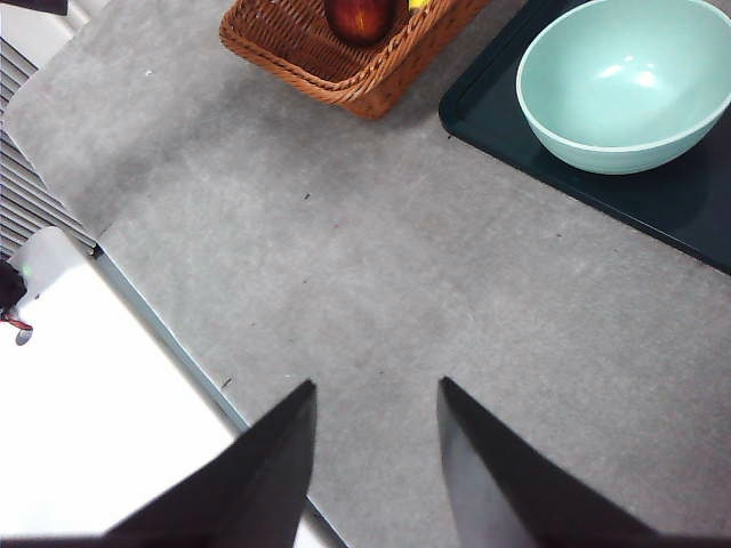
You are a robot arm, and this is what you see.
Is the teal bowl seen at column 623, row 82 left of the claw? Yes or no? no
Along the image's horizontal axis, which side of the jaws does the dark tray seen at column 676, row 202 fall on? right
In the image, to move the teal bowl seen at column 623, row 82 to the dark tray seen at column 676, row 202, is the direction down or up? down
